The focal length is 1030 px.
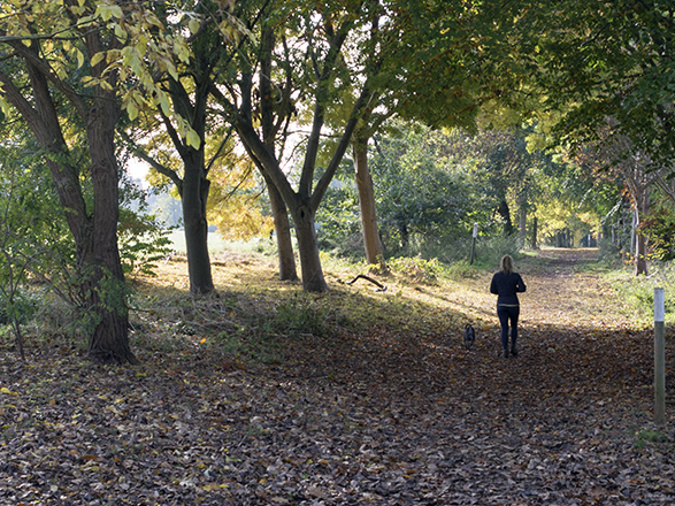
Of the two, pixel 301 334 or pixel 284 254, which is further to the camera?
pixel 284 254

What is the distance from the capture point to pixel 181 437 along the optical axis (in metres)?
11.2

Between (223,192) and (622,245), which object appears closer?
(223,192)

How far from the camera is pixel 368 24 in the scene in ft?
63.5

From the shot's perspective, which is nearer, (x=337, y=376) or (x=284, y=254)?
(x=337, y=376)

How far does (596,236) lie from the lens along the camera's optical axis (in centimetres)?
7424

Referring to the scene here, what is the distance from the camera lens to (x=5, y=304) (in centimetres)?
1530

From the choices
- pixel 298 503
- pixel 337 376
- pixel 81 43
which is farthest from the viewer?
pixel 337 376

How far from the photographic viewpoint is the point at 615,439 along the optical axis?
35.6ft

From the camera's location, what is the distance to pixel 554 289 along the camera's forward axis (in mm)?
36473

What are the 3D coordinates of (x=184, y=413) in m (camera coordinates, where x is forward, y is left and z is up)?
(12.14, 1.68, -1.84)

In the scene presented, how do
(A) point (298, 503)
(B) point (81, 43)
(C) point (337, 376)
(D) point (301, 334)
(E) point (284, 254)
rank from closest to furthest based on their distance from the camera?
(A) point (298, 503), (B) point (81, 43), (C) point (337, 376), (D) point (301, 334), (E) point (284, 254)

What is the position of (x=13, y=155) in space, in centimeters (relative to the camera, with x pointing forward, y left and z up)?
(1727, 494, 150)

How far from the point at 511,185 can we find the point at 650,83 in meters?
35.6

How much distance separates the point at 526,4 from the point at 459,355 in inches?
285

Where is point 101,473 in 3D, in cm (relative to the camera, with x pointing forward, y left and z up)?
(995, 211, -204)

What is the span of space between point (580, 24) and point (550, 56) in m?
2.18

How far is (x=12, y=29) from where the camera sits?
43.2 feet

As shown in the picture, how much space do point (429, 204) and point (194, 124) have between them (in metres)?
20.6

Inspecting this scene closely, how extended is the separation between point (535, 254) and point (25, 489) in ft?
164

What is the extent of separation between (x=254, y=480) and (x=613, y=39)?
7995 mm

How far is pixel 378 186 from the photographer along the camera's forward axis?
40160 mm

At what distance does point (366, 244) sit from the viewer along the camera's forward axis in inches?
1270
